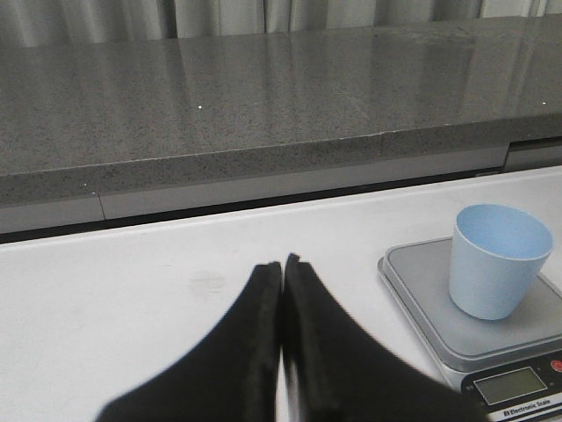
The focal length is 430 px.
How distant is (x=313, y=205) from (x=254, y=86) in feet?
0.848

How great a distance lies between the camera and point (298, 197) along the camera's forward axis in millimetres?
615

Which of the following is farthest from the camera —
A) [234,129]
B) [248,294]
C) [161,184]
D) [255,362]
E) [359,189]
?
[359,189]

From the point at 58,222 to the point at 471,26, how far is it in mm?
1040

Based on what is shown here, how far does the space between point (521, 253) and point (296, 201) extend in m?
0.309

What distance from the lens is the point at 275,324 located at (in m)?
0.093

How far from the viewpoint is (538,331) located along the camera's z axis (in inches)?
14.79

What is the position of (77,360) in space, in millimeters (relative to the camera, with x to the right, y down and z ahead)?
(-188, 156, 399)

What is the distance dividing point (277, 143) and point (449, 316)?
28.4cm

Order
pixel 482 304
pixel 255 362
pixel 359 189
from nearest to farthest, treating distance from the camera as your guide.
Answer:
pixel 255 362
pixel 482 304
pixel 359 189

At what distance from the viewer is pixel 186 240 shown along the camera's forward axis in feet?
1.783

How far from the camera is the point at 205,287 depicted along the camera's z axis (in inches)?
18.73

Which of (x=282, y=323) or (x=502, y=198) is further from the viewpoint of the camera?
(x=502, y=198)

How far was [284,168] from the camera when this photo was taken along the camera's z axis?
0.570 metres

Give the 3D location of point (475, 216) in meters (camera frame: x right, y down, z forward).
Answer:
(0.174, 0.023, 0.390)

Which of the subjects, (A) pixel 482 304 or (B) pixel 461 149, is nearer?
(A) pixel 482 304

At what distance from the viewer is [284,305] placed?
11.2 cm

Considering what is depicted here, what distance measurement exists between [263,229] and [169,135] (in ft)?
0.584

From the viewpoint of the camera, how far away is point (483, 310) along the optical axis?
378 millimetres

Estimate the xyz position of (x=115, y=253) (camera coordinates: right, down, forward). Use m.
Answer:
(-0.202, 0.075, 0.526)

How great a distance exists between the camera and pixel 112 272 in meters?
0.496

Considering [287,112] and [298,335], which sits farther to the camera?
[287,112]

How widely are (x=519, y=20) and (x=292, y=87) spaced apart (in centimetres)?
78.3
